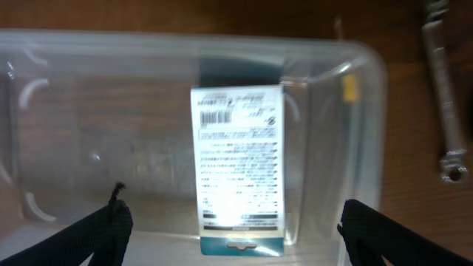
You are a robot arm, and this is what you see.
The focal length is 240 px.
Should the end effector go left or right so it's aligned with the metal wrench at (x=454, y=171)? Right.
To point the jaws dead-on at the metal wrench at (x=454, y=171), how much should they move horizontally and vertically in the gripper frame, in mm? It's 199 mm right and 51 mm down in the gripper's frame.
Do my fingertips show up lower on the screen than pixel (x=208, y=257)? No.
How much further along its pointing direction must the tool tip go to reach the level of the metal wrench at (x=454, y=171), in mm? Looks like 112 mm.
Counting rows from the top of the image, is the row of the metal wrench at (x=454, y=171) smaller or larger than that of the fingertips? The row number is smaller for the metal wrench at (x=454, y=171).
